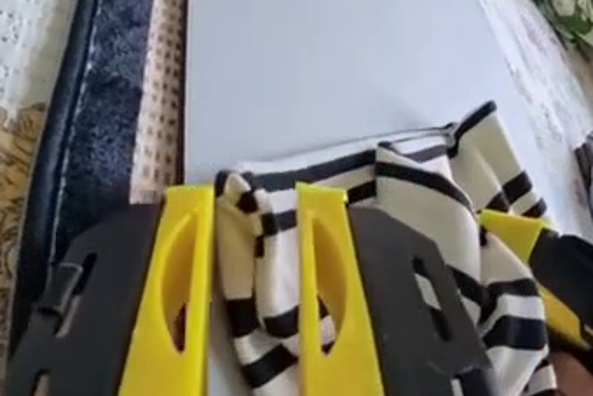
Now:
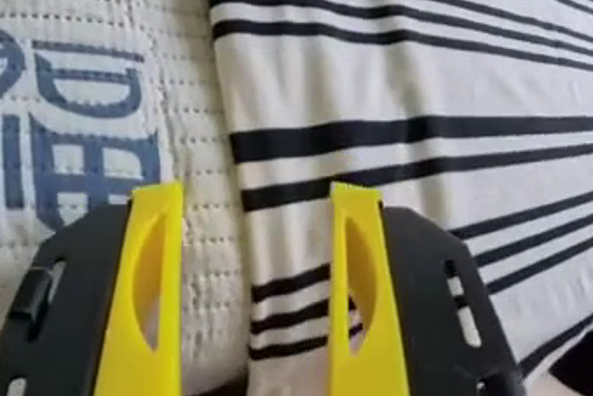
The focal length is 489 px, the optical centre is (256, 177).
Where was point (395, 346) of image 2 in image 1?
moved
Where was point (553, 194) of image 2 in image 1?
out of view
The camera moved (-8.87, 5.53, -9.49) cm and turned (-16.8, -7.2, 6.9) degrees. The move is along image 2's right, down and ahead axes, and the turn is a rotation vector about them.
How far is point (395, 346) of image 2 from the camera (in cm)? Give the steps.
Match in image 1: it moved, so can't triangulate
Depth ≈ 7.9 cm
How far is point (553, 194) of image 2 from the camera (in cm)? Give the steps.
Match in image 1: out of view, so can't triangulate
Depth ≈ 32.3 cm
